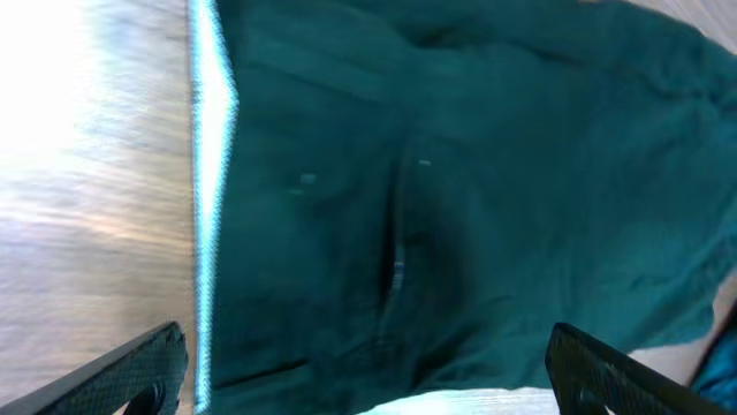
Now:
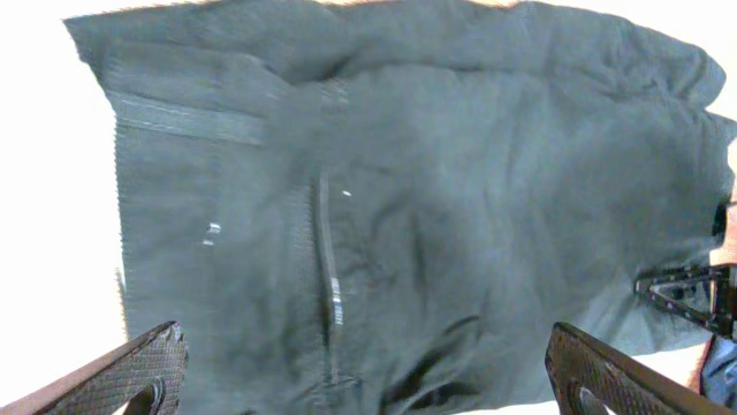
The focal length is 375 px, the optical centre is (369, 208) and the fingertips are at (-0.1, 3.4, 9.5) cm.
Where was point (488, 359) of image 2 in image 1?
[513, 341]
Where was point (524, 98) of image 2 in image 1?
[593, 92]
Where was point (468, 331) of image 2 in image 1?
[500, 309]
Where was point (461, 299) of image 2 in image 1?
[500, 279]
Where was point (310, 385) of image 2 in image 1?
[358, 344]
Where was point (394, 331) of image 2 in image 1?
[439, 302]
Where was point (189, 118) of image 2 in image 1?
[313, 64]
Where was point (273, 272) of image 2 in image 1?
[350, 231]
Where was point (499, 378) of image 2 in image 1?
[518, 362]
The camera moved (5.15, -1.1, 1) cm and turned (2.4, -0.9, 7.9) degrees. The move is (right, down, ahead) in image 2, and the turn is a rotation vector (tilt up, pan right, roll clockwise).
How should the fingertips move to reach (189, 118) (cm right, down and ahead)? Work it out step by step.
Match in image 1: (313, 64)
Lens distortion: small
With the camera's turn undone = (313, 64) rotated by (-2.4, 0.9, -7.9) degrees = (302, 90)
Parallax in x = 302 - 189 = 113 px
Pixels from centre = 302 - 369 = -67 px
Depth = (focal length * move right - pixels from centre * move ahead) / parallax = (375 * 5.15 - (-67) * 1) / 113 = (1931.25 - (-67)) / 113 = 1998.25 / 113 = 17.7 cm
Right of the camera = (x - centre x) * depth / focal length = (189 - 369) * 17.7 / 375 = -8.5 cm
Down from the camera = (y - centre y) * depth / focal length = (118 - 208) * 17.7 / 375 = -4.2 cm
Offset = (right, down, depth) - fingertips = (-8.5, -4.2, 17.7) - (-0.1, 3.4, 9.5) = (-8.4, -7.6, 8.2) cm
Between the fingers? no
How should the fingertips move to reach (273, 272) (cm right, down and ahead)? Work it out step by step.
Match in image 1: (350, 231)
Lens distortion: small
With the camera's turn undone = (350, 231) rotated by (-2.4, 0.9, -7.9) degrees = (360, 249)
Parallax in x = 360 - 273 = 87 px
Pixels from centre = 360 - 369 = -9 px
Depth = (focal length * move right - pixels from centre * move ahead) / parallax = (375 * 5.15 - (-9) * 1) / 87 = (1931.25 - (-9)) / 87 = 1940.25 / 87 = 22.3 cm
Right of the camera = (x - centre x) * depth / focal length = (273 - 369) * 22.3 / 375 = -5.7 cm
Down from the camera = (y - centre y) * depth / focal length = (272 - 208) * 22.3 / 375 = 3.8 cm
Offset = (right, down, depth) - fingertips = (-5.7, 3.8, 22.3) - (-0.1, 3.4, 9.5) = (-5.6, 0.4, 12.8) cm
Between the fingers? no
